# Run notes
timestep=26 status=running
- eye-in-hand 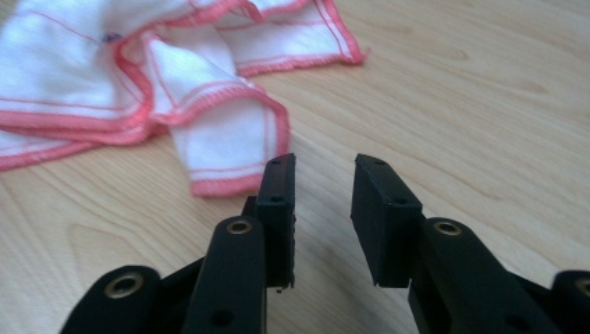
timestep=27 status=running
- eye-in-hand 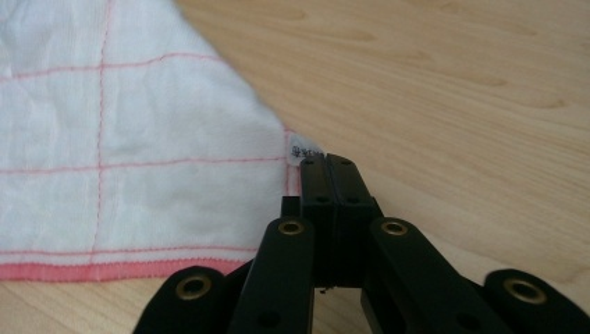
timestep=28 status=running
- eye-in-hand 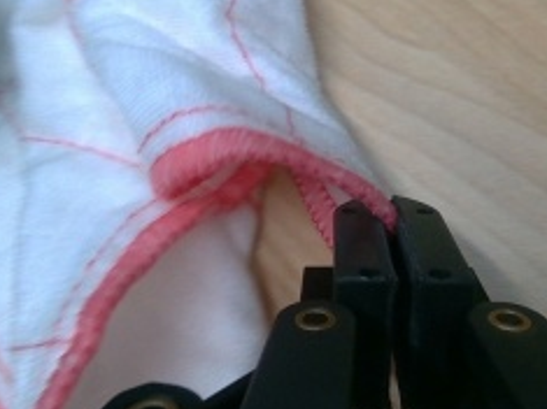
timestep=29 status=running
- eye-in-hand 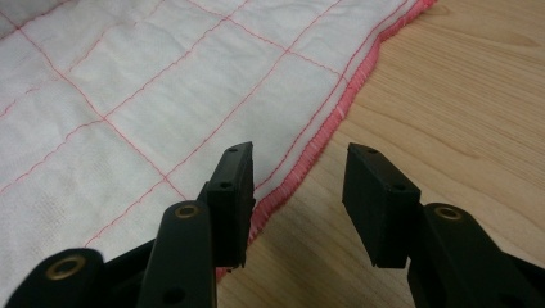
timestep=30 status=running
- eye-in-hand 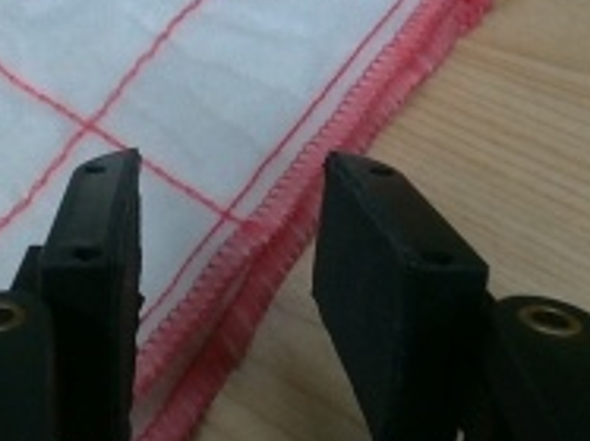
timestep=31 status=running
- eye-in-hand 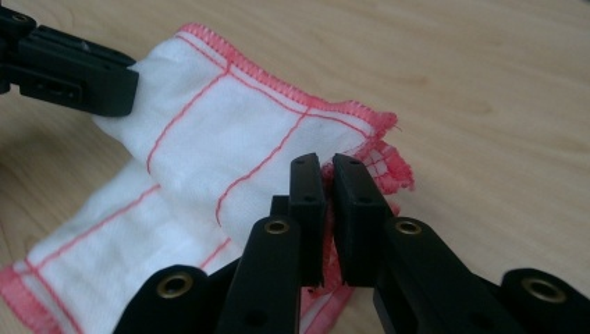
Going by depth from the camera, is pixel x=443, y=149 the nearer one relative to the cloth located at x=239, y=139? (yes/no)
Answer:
no
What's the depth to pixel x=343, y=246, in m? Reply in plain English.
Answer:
That's 0.079 meters.
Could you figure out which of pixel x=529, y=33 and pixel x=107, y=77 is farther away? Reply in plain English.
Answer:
Pixel x=529, y=33 is farther.
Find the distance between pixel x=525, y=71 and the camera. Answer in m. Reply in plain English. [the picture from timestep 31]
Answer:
0.194 meters or so.
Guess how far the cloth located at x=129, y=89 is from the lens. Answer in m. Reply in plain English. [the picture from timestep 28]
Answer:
About 0.122 meters from the camera.
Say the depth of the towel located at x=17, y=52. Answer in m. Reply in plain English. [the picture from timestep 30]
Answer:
0.145 meters, roughly.
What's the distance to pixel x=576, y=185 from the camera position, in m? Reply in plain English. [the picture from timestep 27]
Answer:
I'd say 0.150 meters.
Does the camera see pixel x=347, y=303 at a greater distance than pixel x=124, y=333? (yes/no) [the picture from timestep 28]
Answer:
no
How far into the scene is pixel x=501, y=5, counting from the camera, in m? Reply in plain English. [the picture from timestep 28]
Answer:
Pixel x=501, y=5 sits about 0.135 meters away.
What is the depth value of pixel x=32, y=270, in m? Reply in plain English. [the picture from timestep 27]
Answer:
The depth is 0.124 meters.
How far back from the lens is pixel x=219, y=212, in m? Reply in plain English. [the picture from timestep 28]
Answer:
That's 0.105 meters.
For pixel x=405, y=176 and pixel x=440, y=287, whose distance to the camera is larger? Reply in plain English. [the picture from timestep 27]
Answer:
Pixel x=405, y=176 is the more distant one.
